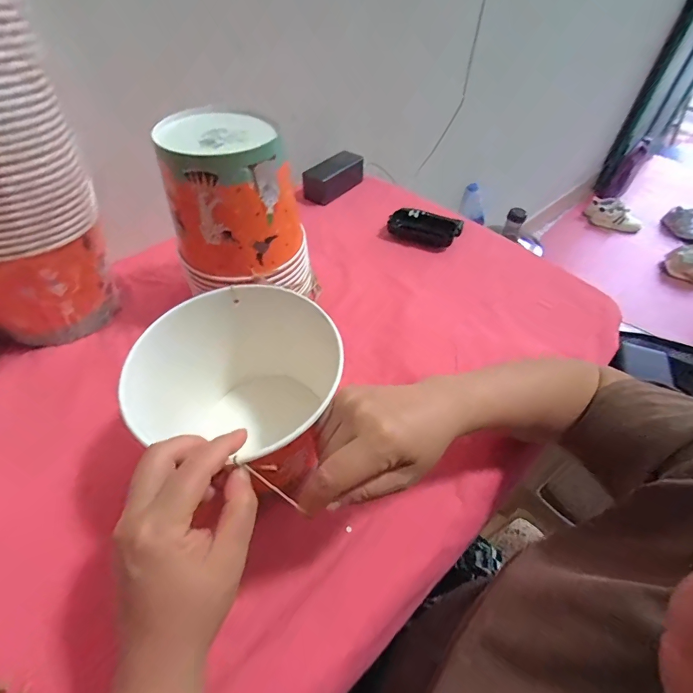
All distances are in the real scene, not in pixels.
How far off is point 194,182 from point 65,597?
385 millimetres

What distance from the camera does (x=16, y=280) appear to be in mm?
398

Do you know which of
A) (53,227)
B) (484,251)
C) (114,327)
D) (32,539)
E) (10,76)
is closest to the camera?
(10,76)

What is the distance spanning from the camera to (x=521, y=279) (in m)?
0.571

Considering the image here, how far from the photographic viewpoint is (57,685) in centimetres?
28.4

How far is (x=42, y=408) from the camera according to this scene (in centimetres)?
43.2

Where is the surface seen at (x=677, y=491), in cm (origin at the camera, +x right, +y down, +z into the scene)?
(20.2, 8.9, 23.2)

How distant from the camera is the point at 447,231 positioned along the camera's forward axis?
0.633m

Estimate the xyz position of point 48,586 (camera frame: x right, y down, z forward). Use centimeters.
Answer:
(-25.4, 20.5, 32.4)

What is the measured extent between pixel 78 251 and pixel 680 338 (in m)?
2.541

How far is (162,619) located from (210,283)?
343 millimetres

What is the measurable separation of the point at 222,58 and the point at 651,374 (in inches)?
37.03

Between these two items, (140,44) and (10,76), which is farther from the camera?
(140,44)

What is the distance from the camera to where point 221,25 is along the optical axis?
0.682m

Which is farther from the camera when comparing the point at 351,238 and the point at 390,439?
the point at 351,238

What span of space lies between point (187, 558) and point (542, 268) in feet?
1.950

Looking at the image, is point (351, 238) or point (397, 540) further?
point (351, 238)

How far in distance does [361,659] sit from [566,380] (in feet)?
0.917

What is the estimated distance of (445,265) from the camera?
0.604 meters

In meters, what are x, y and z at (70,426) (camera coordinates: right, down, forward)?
(-0.308, 0.089, 0.423)

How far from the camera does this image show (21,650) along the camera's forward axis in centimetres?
28.7

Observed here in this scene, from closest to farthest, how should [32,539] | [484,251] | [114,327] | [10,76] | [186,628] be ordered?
[186,628], [10,76], [32,539], [114,327], [484,251]

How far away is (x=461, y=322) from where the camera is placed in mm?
519
